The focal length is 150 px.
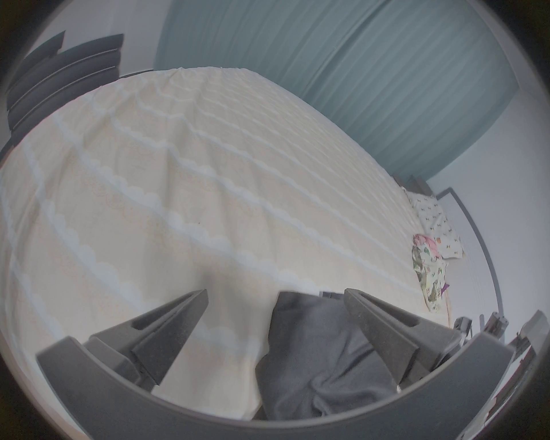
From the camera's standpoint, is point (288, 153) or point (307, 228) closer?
point (307, 228)

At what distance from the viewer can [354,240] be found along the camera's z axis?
0.873 feet

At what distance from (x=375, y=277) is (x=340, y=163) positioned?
1.186 ft

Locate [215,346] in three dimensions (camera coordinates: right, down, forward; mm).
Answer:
(-48, 104, 94)

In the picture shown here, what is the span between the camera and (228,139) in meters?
0.23

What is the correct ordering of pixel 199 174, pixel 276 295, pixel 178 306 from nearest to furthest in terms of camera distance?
1. pixel 178 306
2. pixel 276 295
3. pixel 199 174

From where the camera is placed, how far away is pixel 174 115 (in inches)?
7.58

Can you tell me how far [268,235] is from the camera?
0.575 feet

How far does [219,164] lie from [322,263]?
7.76 inches

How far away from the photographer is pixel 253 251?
0.16m

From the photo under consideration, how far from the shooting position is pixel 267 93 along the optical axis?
1.719ft

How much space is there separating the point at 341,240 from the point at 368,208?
216 mm

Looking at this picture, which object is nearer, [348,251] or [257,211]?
[257,211]

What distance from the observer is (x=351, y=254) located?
9.40 inches

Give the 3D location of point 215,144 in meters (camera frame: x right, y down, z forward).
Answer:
(-0.091, -0.117, 0.207)

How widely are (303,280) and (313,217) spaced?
0.343 feet

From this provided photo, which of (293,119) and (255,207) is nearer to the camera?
(255,207)

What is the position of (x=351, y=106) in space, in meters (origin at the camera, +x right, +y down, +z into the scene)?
(0.662, -0.981, 1.000)

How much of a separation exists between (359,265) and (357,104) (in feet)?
4.65

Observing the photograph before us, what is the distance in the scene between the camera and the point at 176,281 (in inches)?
4.14

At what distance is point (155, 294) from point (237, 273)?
0.07 m

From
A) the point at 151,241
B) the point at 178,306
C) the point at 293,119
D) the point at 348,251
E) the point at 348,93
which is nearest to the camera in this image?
the point at 178,306

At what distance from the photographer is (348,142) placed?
0.75m
